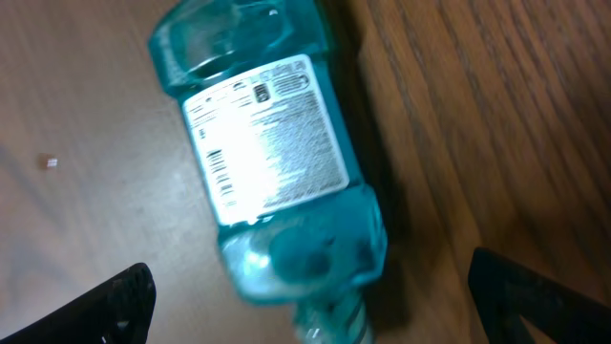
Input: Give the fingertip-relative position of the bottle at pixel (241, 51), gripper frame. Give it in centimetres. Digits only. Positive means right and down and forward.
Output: [-2.5, -6.3, +6.0]
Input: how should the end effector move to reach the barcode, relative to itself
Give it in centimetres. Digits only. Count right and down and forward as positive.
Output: [-3.4, -1.8, +4.3]
